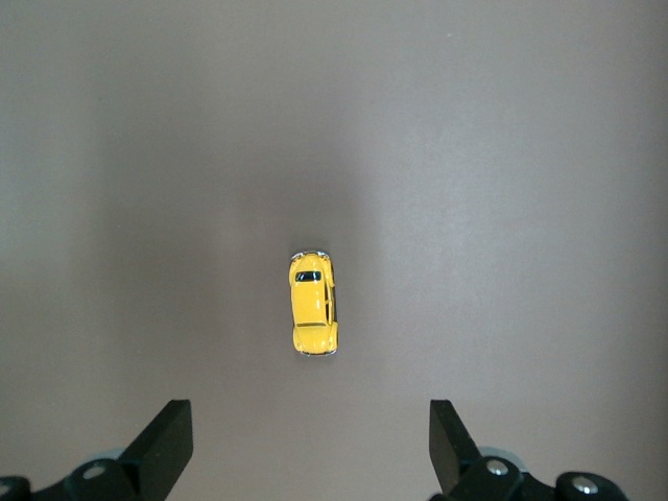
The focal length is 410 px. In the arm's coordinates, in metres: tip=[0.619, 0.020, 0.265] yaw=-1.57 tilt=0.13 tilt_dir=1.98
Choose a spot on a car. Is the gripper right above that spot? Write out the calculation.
Car: at (313, 304)
Where the gripper would land: (357, 277)
Error right in the image ≈ -0.042 m
Error up in the image ≈ -0.021 m
Image right, in the arm's axes = (cos(yaw), sin(yaw)) = (cos(-1.57), sin(-1.57)) = (0.001, -1.000)
Image up, in the arm's axes = (-sin(yaw), cos(yaw)) = (1.000, 0.001)
Move = error right * image right + error up * image up = -0.042 * (0.001, -1.000) + (-0.021) * (1.000, 0.001) = (-0.021, 0.042) m
Goal = tip + move = (0.619, 0.020) + (-0.021, 0.042) = (0.598, 0.062) m
Distance to move = sqrt((-0.021)^2 + 0.042^2) = 0.047 m
Lined up (within 0.02 m)? 0.047 >= 0.02, so no
